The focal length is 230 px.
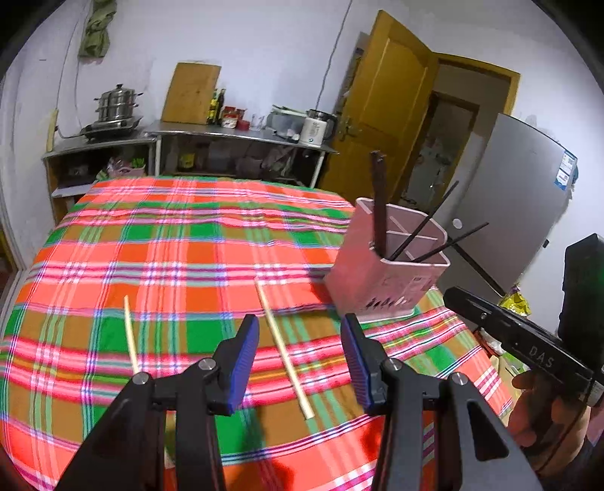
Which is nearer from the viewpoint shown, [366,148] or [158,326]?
[158,326]

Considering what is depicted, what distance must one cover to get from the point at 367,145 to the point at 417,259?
5.262 feet

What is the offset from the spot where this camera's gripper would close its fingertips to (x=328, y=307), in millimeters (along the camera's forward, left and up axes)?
(185, -42, -32)

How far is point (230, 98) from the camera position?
4.153 ft

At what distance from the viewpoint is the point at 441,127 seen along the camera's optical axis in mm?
2627

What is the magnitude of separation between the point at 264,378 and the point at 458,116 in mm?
3721

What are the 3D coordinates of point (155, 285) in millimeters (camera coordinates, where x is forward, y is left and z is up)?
(253, 180, -32)

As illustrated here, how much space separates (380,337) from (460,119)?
354.7 centimetres

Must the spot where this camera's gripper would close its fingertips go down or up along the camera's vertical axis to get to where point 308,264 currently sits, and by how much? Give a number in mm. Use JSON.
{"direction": "up", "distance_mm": 27}

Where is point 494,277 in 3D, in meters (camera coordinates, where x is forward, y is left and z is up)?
(0.810, -0.932, -0.082)

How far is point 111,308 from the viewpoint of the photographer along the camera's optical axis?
20.3 cm

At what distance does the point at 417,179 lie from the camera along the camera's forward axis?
3.284 m

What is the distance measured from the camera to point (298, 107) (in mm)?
1505

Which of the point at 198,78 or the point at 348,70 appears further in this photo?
the point at 348,70

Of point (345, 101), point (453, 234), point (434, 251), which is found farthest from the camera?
point (345, 101)

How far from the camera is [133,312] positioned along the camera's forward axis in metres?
0.213

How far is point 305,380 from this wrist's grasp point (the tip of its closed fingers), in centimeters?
13.0

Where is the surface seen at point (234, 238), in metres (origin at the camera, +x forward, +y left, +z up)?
(0.372, 0.105, 0.035)

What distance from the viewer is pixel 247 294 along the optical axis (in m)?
0.295

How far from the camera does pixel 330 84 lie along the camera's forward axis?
145.3 centimetres

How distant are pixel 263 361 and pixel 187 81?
1.633 m

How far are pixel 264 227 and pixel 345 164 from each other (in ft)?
4.610

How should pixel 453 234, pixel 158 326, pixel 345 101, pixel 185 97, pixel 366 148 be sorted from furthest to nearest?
pixel 366 148, pixel 345 101, pixel 185 97, pixel 453 234, pixel 158 326

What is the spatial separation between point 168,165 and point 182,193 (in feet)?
3.500

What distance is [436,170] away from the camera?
10.827ft

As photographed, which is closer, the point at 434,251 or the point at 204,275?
the point at 434,251

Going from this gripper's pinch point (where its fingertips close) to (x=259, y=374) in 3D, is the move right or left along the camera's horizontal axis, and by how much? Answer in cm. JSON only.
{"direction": "left", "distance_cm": 3.9}
